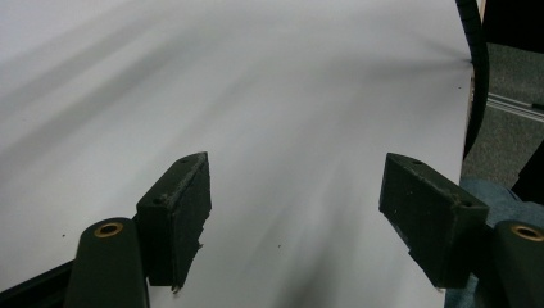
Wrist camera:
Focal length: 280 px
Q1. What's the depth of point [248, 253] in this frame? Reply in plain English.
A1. 13.2 centimeters.

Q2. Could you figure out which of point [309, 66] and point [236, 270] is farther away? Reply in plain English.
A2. I think point [309, 66].

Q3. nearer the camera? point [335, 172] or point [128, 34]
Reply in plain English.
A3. It looks like point [335, 172] is nearer.

